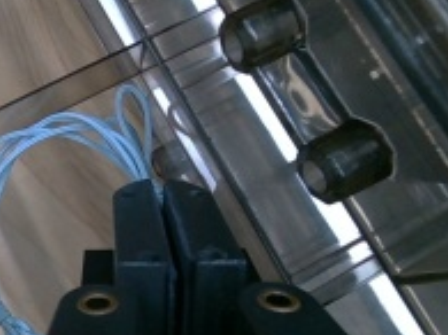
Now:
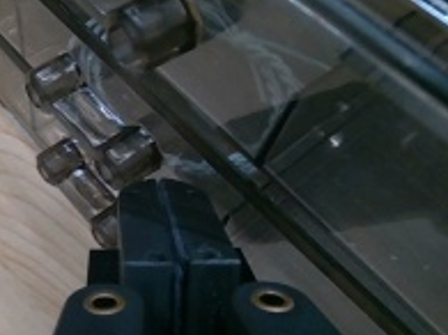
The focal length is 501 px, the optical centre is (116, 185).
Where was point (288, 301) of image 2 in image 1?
on the gripper
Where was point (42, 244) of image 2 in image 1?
hidden
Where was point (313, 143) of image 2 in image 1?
moved
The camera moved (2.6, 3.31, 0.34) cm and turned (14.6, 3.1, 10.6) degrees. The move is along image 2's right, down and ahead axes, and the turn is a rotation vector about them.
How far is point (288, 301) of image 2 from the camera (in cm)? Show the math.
Match in image 1: it moves with the camera, so can't triangulate
Depth ~ 6.9 cm
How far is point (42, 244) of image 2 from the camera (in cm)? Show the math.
Match in image 1: hidden, so can't triangulate
Depth ~ 14.9 cm
